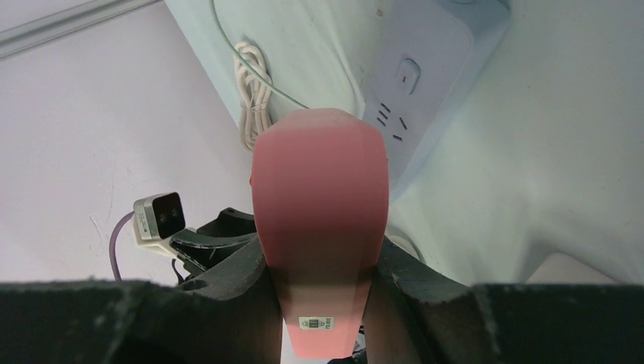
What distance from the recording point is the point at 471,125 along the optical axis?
0.589 ft

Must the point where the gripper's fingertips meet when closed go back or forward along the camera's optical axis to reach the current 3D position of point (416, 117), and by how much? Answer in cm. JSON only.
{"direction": "forward", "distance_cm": 2.1}

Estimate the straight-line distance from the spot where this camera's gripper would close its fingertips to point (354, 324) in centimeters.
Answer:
4.7

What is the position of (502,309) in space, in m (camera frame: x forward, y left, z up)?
(0.034, -0.019, -0.013)

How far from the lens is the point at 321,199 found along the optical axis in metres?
0.078

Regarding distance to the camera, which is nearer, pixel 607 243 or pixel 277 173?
pixel 277 173

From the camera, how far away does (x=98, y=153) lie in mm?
631

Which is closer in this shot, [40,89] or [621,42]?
[621,42]

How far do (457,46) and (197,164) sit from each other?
67.4cm

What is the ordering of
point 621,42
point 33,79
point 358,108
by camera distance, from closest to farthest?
point 621,42
point 358,108
point 33,79

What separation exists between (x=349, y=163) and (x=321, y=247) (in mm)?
23

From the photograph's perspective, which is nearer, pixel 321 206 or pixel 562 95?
pixel 321 206

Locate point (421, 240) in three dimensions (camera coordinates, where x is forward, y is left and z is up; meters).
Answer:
(0.301, -0.089, -0.053)

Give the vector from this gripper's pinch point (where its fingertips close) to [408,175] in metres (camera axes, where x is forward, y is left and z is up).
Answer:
(0.081, -0.059, 0.023)

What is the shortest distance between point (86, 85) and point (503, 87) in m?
0.716

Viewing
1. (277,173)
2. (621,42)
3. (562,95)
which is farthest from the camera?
(562,95)

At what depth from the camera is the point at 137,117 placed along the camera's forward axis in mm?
653

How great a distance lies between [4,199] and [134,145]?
8.91 inches

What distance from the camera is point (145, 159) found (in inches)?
26.32

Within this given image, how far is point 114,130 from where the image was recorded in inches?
25.13

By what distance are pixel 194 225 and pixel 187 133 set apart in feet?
0.666

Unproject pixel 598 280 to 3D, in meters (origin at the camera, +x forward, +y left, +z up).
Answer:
(0.163, -0.138, -0.049)

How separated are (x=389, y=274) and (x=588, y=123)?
0.370 feet

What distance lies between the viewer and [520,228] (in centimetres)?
19.2

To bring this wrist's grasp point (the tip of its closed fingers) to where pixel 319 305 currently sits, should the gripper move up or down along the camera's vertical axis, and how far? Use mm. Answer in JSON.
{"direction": "down", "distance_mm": 23}

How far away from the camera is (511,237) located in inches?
7.94

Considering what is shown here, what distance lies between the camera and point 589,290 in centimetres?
3.3
